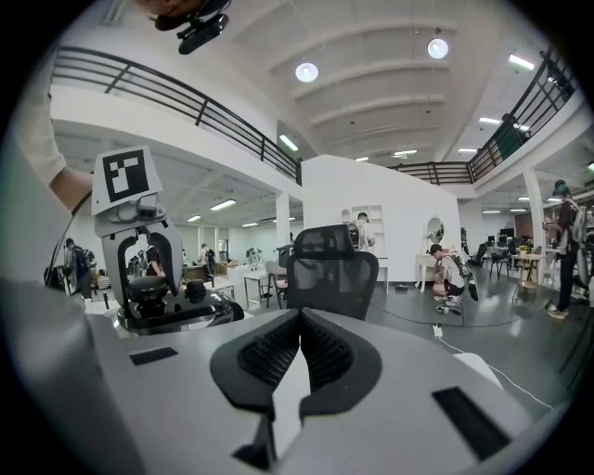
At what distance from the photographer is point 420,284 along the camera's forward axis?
2.991 meters

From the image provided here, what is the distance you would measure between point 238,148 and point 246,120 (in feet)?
4.592

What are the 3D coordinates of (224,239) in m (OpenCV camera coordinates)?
(-3.974, -0.001, 6.880)

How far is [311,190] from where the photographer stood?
14.488ft

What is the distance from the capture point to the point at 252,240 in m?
7.629

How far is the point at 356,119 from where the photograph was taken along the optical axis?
5138mm

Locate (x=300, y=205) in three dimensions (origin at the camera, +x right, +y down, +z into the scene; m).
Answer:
(0.021, -1.384, 5.561)

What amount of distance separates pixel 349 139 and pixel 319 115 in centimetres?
223.3

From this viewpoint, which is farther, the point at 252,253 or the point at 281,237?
the point at 252,253

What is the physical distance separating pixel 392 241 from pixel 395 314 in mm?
1969

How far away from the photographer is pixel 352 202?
3801 mm

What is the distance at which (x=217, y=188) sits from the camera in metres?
3.638

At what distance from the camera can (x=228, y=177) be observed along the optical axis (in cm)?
315.6

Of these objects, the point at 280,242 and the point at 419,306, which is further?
the point at 280,242

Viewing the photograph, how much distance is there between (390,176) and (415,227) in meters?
1.564

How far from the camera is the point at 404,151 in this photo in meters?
6.472

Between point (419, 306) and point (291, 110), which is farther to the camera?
point (291, 110)

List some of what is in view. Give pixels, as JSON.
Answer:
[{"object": "cooker", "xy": [200, 311]}]
